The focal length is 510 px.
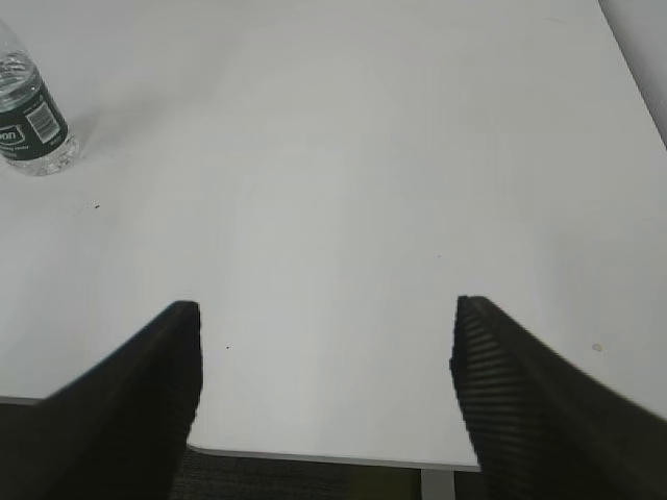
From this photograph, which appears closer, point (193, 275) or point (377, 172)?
point (193, 275)

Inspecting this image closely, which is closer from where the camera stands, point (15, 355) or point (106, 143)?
point (15, 355)

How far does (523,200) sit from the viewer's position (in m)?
0.450

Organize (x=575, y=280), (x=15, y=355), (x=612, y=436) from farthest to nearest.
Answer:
(x=575, y=280)
(x=15, y=355)
(x=612, y=436)

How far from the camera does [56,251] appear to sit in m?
0.411

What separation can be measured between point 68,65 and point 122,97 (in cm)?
8.7

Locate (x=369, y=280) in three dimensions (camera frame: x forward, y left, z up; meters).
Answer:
(0.399, -0.026, -0.039)

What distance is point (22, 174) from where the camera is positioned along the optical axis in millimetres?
457

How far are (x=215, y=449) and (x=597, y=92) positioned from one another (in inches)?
19.62

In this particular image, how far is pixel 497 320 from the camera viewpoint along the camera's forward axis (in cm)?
10.4

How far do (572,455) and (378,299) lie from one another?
1.056 feet

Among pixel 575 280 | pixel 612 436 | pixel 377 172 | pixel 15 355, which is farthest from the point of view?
pixel 377 172

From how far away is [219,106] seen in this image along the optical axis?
20.39 inches

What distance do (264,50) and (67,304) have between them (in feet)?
1.123

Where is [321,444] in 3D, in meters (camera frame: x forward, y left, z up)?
(0.327, 0.009, -0.136)

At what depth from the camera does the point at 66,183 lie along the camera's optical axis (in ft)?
1.488

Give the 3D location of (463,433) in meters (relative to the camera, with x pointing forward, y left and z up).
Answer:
(0.333, -0.082, -0.131)

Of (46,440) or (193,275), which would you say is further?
(193,275)

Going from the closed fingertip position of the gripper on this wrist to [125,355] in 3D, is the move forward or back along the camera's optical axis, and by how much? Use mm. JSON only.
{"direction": "back", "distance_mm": 30}

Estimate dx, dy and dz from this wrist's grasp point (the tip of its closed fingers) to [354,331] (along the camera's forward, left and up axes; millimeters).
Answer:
(252, -15, -48)

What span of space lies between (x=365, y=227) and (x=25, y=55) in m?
0.302

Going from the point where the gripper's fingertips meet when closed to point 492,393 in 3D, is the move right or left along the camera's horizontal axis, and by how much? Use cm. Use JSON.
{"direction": "right", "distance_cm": 3.1}

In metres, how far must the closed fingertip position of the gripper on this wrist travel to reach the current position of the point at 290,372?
0.246

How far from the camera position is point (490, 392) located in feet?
0.325

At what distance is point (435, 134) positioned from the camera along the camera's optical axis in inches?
19.64

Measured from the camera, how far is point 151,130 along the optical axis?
49.6 centimetres

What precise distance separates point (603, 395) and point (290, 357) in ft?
0.978
